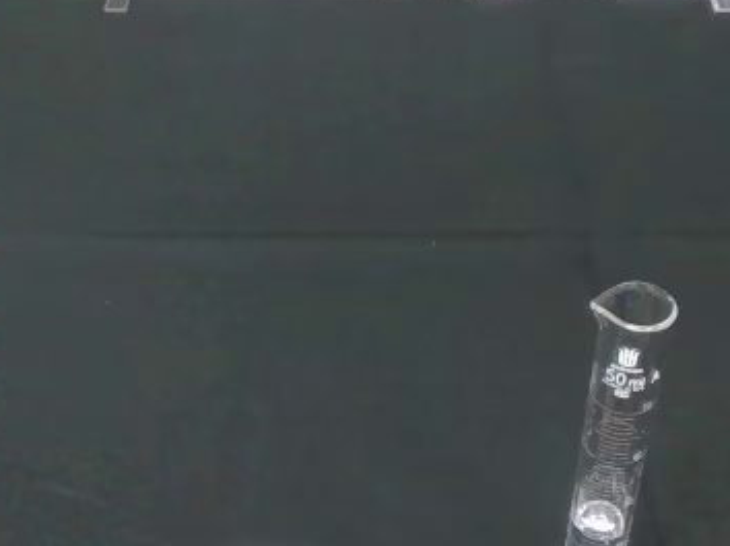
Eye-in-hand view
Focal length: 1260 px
Give me the range from the camera to the point at (x=95, y=29). Reply in plain English.
Answer: 99.8cm from the camera.
I want to know how far the point at (x=56, y=466) is from the camera. Reply in plain English.
Answer: The depth is 65.3cm.
Which sits further from the lens, the cylinder seen at (x=607, y=493) or the point at (x=506, y=404)? Reply in plain English.
Answer: It would be the point at (x=506, y=404).
ok so the point at (x=454, y=25) and the point at (x=147, y=347), which one is further away from the camera in this shot
Reply in plain English.
Answer: That would be the point at (x=454, y=25).
